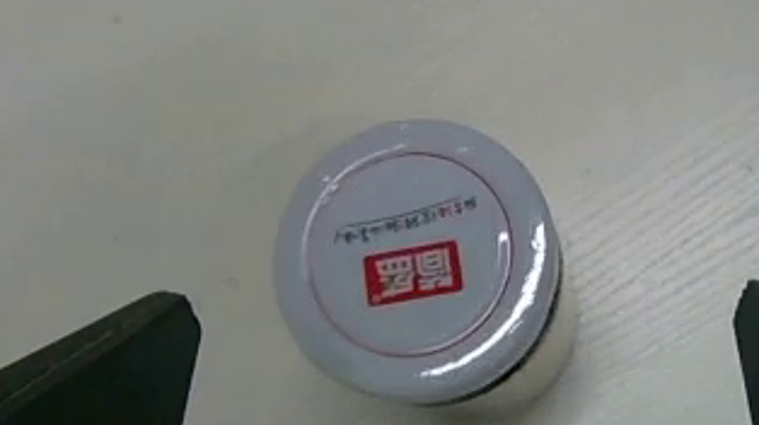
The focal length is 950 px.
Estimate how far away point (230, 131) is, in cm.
32.0
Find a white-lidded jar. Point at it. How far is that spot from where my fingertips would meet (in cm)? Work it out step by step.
Where the fingertips would meet: at (462, 310), depth ≈ 14.9 cm
White-lidded jar: at (419, 245), depth ≈ 20.3 cm
Forward = object depth - fingertip depth = 20.3 - 14.9 = 5.4 cm
Right of the fingertips ≈ -1.1 cm
Down from the fingertips ≈ -0.7 cm
Straight-line distance = √(forward² + right² + down²) = √(5.4² + (-1.1)² + (-0.7)²) = 5.6 cm
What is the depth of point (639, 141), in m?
0.303
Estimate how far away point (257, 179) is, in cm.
31.4
